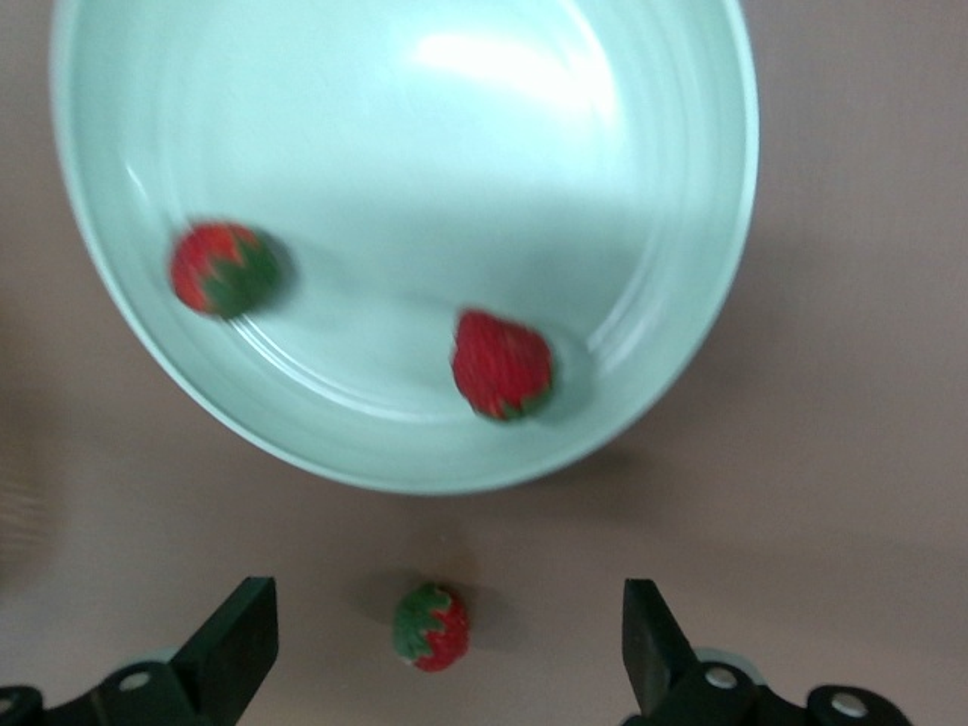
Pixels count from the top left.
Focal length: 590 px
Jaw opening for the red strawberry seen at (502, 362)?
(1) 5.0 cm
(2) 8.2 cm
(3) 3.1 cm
(3)
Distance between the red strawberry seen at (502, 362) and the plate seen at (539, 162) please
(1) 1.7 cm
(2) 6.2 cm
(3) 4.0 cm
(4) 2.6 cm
(2)
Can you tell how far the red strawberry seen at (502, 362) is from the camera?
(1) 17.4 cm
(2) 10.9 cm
(1)
